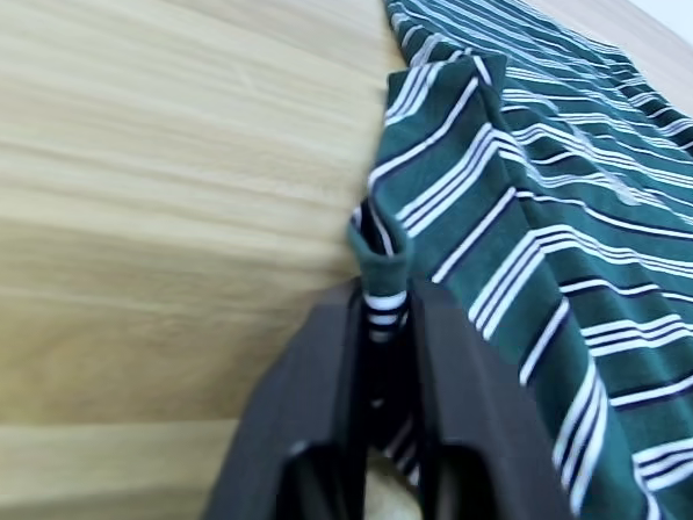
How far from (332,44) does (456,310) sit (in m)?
0.154

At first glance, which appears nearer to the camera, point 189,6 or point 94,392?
point 94,392

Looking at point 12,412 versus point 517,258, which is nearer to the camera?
point 12,412

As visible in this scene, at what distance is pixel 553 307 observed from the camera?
11.0cm

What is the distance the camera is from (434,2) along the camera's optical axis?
23.5 centimetres

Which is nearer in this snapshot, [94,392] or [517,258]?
[94,392]

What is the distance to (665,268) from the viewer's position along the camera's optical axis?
0.162 m

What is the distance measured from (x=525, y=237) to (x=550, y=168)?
63 millimetres

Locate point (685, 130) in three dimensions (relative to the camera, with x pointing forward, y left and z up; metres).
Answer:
(0.273, -0.271, 0.104)

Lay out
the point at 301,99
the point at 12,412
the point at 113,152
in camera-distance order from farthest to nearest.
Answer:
the point at 301,99 → the point at 113,152 → the point at 12,412

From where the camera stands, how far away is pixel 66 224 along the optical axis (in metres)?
0.088

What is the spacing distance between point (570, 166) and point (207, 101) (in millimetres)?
166

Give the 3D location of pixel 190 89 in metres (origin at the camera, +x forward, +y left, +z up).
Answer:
(0.126, 0.053, 0.058)

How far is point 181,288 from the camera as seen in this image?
0.301ft

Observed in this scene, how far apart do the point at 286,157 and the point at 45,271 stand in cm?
7.5

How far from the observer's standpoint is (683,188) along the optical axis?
227 millimetres

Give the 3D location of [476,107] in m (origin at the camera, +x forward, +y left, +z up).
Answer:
(0.153, -0.056, 0.066)

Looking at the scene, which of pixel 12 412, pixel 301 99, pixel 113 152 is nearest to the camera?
pixel 12 412

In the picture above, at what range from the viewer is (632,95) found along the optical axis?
295mm

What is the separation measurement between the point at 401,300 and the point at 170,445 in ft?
0.196

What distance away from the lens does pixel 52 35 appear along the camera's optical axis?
0.114 meters

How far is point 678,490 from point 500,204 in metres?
0.106

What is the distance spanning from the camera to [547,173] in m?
0.163
